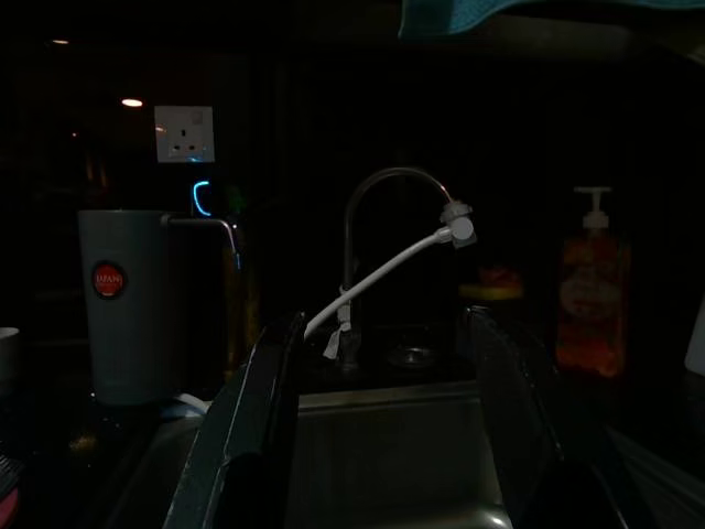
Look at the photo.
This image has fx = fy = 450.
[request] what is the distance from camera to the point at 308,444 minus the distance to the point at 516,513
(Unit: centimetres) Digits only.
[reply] 52.9
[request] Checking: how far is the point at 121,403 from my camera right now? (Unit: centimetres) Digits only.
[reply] 54.1
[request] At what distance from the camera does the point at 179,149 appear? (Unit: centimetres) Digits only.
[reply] 66.7
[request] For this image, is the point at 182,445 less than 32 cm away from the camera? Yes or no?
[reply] No
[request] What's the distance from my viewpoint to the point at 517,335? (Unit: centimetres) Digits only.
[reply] 8.8
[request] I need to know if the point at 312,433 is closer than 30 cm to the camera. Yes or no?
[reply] No
